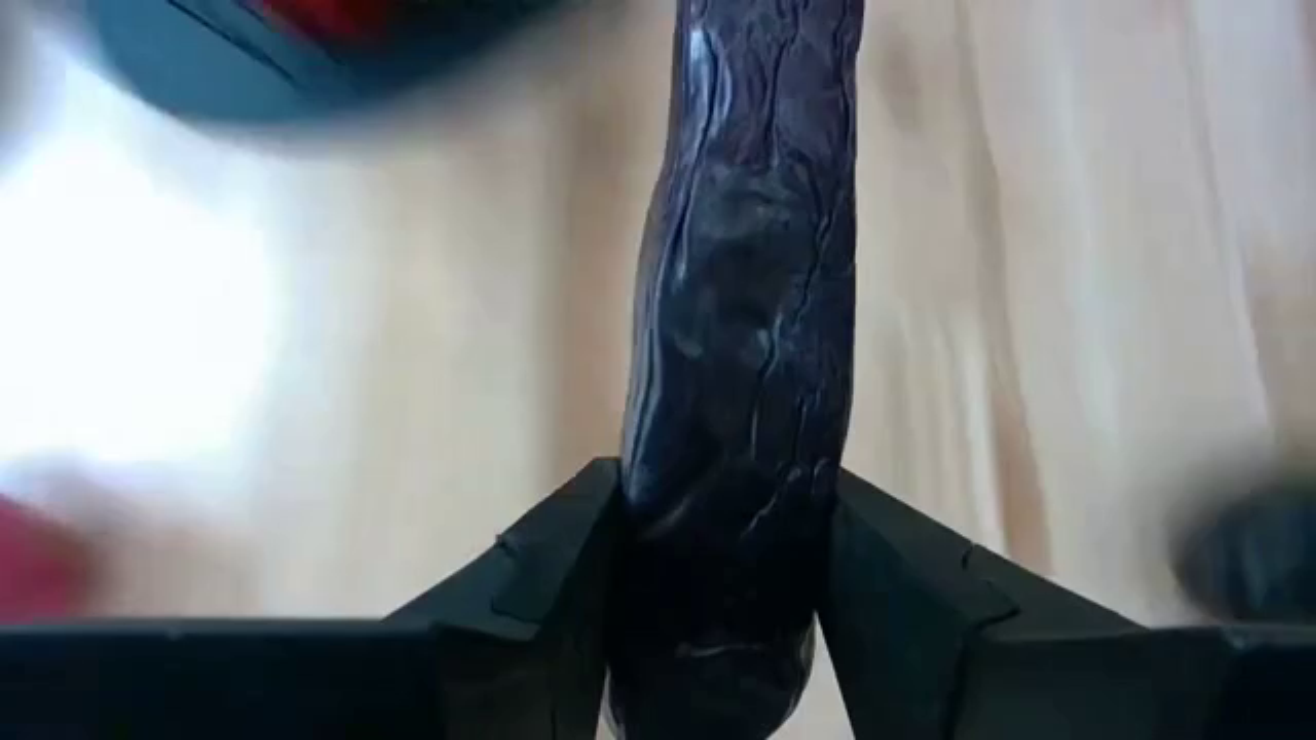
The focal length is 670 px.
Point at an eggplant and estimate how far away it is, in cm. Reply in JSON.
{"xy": [743, 362], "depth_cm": 8.6}
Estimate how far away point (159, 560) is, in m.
0.281
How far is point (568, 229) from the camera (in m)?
0.292
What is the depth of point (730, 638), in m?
0.091
